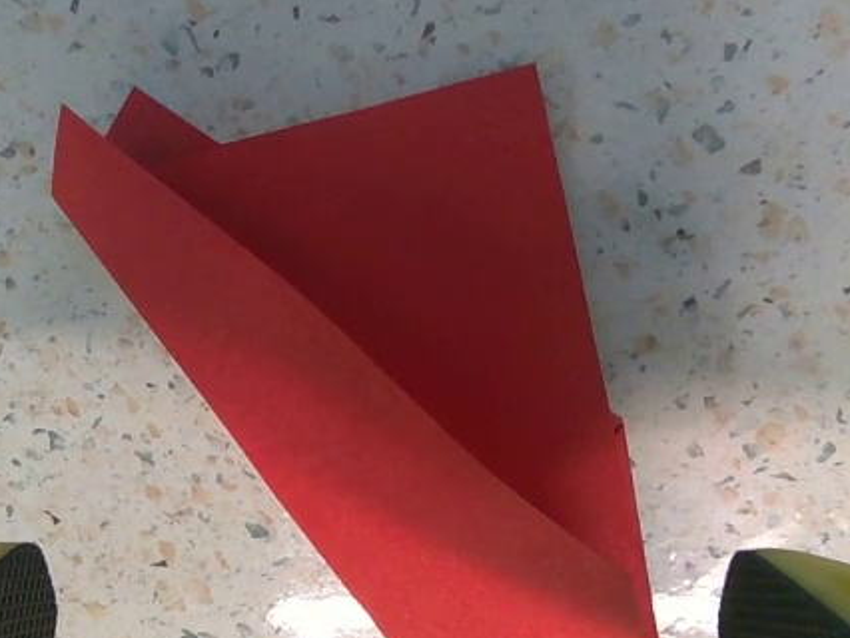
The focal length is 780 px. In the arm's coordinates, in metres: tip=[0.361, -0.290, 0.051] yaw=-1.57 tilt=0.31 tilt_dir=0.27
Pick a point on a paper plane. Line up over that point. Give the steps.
Paper plane: at (424, 363)
Going straight down, the gripper lands at: (400, 490)
Error right in the image ≈ 0.003 m
Error up in the image ≈ 0.018 m
Image right, in the arm's axes = (cos(yaw), sin(yaw)) = (cos(-1.57), sin(-1.57)) = (0.001, -1.000)
Image up, in the arm's axes = (-sin(yaw), cos(yaw)) = (1.000, 0.001)
Move = error right × image right + error up × image up = 0.003 × (0.001, -1.000) + 0.018 × (1.000, 0.001) = (0.018, -0.003) m
New position = tip + move = (0.361, -0.290) + (0.018, -0.003) = (0.379, -0.293) m
Length of the move = √(0.018² + (-0.003)²) = 0.018 m
Lined up before the move (within 0.02 m)? 0.018 < 0.02, so yes
